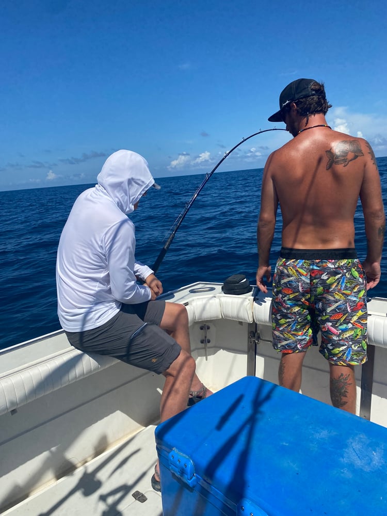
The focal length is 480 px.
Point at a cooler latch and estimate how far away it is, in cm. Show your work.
Position in the image: (182, 467)
Opposite edges: (171, 451), (194, 485)
Apparent size = sqrt((194 - 171)**2 + (485 - 451)**2) = 41 px
Actual size ~ 13.9 cm
Depth = focal length * actual size / apparent size = 480 * 13.9 / 41 = 162.7 cm
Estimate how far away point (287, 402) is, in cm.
177.5
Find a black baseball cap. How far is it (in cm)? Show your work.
Position in the image: (294, 95)
Opposite edges: (267, 118), (313, 79)
Apparent size = sqrt((313 - 267)**2 + (118 - 79)**2) = 60 px
Actual size ~ 26.7 cm
Depth = focal length * actual size / apparent size = 480 * 26.7 / 60 = 213.6 cm
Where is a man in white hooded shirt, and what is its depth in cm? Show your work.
Position in the image: (118, 291)
Opposite edges: (90, 188), (159, 487)
Apparent size = sqrt((159 - 90)**2 + (487 - 188)**2) = 307 px
Actual size ~ 138.1 cm
Depth = focal length * actual size / apparent size = 480 * 138.1 / 307 = 215.9 cm
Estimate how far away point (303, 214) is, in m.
2.108
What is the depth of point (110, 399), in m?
2.658
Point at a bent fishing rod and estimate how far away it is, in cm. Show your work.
Position in the image: (194, 197)
Opposite edges: (151, 268), (274, 127)
Apparent size = sqrt((274 - 151)**2 + (268 - 127)**2) = 187 px
Actual size ~ 113.0 cm
Depth = focal length * actual size / apparent size = 480 * 113.0 / 187 = 290.1 cm
